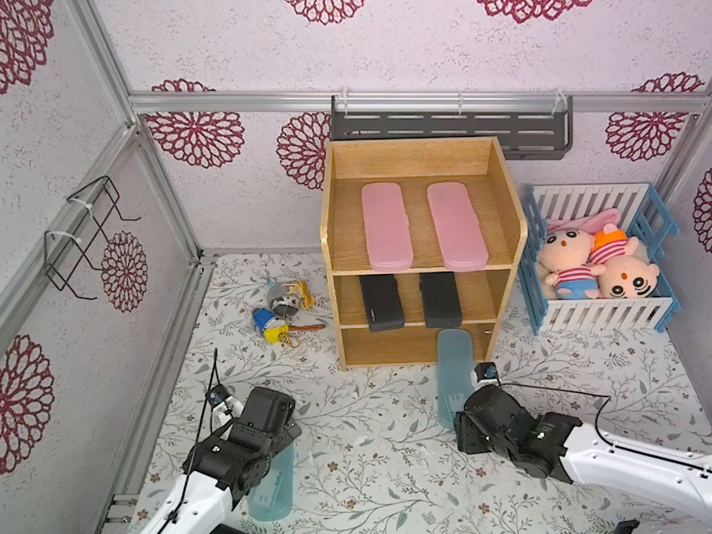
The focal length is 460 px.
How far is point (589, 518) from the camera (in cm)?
81.8
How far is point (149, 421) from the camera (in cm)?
95.6
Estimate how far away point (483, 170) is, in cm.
91.6
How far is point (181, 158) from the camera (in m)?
1.07
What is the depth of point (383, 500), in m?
0.84
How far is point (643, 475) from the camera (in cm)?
51.0
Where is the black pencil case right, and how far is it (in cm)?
(443, 285), 92.5 cm
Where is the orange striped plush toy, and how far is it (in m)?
(622, 271), 1.010 m
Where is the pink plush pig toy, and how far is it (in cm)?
(565, 248), 103.5 cm
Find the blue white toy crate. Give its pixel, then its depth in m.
(647, 217), 1.154 m
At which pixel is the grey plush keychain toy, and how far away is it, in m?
(283, 304), 1.055 m
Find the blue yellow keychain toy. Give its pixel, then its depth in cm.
(275, 330), 102.8 cm
